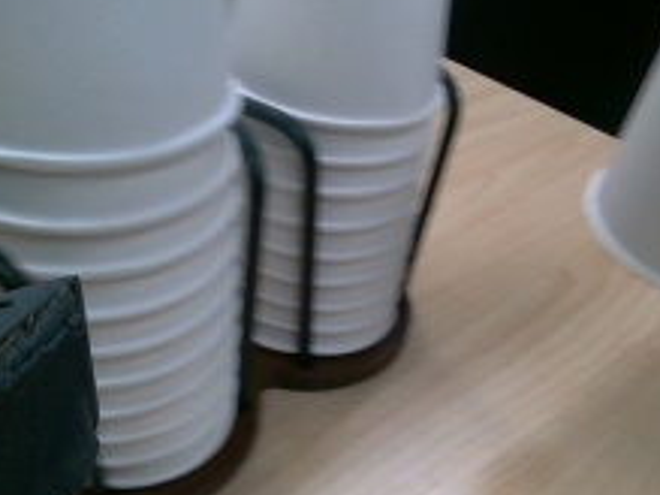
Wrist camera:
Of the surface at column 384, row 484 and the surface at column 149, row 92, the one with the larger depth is the surface at column 384, row 484.
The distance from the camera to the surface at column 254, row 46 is 9.1 inches.
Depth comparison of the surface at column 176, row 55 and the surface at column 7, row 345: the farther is the surface at column 176, row 55.
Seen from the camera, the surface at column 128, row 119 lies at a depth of 6.2 inches.
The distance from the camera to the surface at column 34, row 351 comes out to 3.0 inches.
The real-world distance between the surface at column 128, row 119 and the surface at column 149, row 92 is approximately 0.3 inches.
